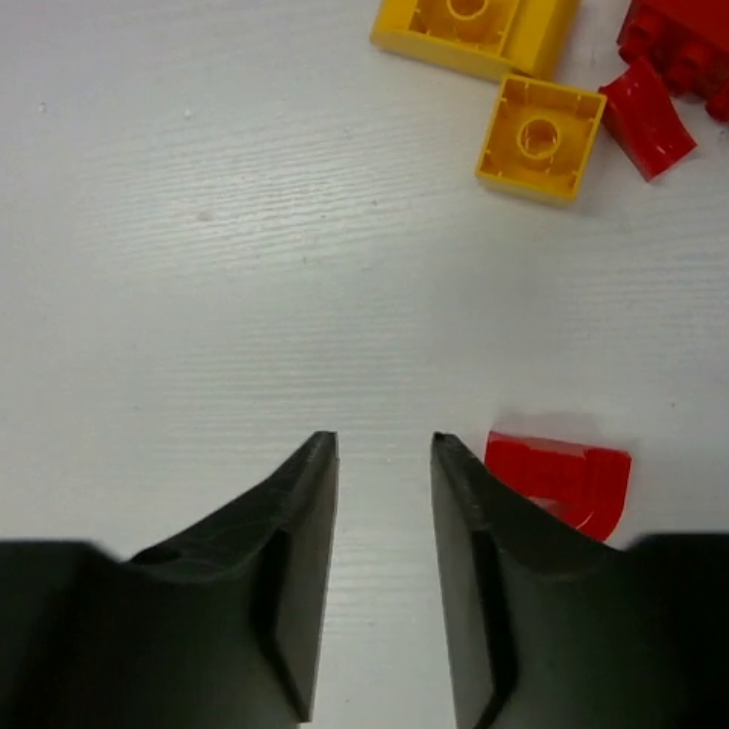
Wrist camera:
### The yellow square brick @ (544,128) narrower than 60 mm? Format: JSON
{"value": true}

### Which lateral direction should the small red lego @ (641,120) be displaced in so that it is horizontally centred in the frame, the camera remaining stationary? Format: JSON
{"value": "left"}

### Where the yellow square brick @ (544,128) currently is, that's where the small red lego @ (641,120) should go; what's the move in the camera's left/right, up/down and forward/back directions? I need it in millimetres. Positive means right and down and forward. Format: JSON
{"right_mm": -30, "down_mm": 3, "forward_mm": -1}

